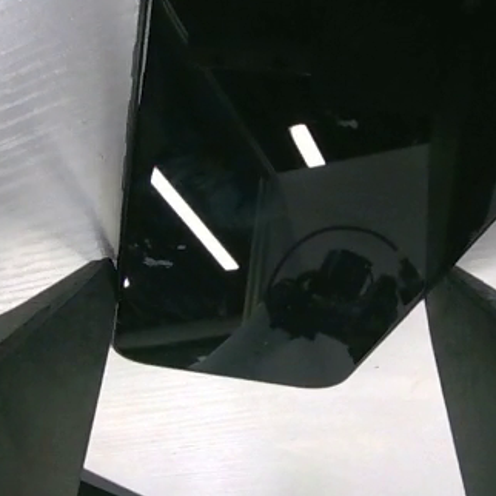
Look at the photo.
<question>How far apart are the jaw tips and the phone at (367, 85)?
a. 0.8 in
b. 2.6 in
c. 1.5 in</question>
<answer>b</answer>
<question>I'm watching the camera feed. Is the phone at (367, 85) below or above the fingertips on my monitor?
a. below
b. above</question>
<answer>b</answer>
